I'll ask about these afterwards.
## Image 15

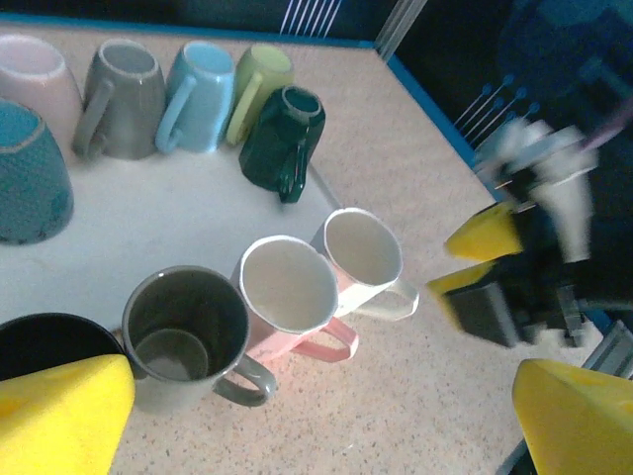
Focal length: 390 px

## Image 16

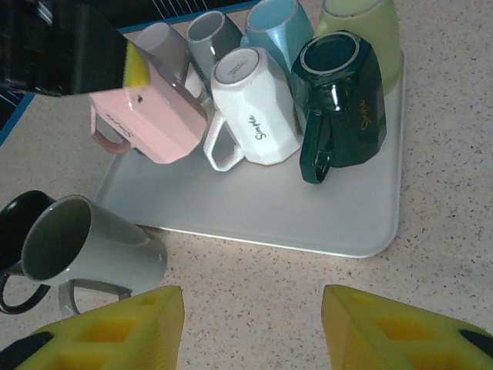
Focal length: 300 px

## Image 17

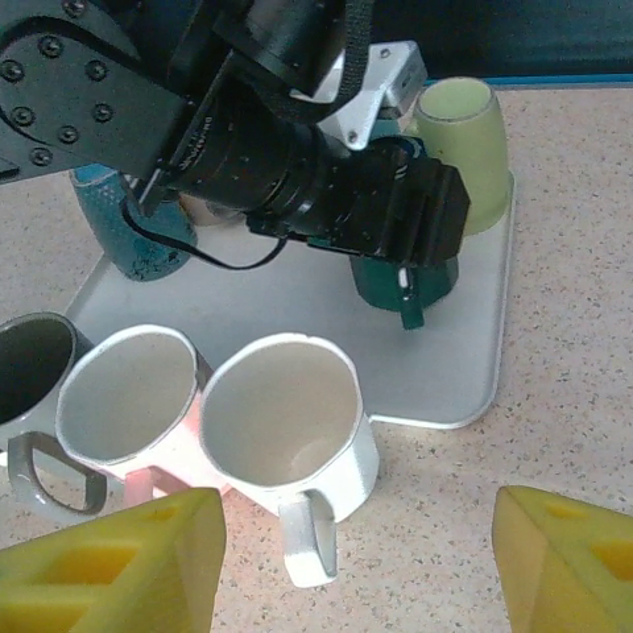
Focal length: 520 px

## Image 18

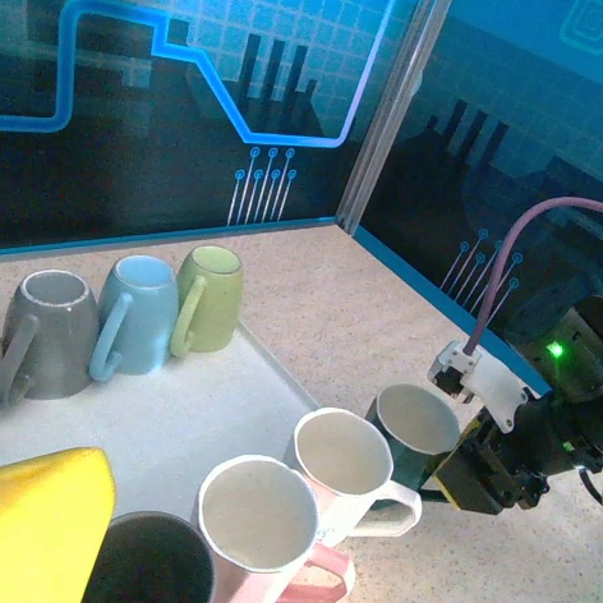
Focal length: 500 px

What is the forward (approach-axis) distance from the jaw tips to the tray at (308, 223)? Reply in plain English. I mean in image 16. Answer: I'd say 18.6 cm.
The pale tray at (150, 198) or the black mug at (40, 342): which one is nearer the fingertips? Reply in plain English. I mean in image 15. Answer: That's the black mug.
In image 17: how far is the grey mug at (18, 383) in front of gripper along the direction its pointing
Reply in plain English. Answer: 21.3 cm along the approach axis.
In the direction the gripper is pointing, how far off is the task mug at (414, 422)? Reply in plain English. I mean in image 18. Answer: The task mug at (414, 422): 30.1 cm.
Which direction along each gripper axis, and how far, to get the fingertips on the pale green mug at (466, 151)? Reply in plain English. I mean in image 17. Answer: Estimate: 8.2 cm right, 1.8 cm up and 32.5 cm forward.
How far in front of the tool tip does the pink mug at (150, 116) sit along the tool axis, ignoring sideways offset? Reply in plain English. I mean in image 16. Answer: 19.7 cm along the approach axis.
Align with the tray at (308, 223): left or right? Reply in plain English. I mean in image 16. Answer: Right, as far as I can tell.
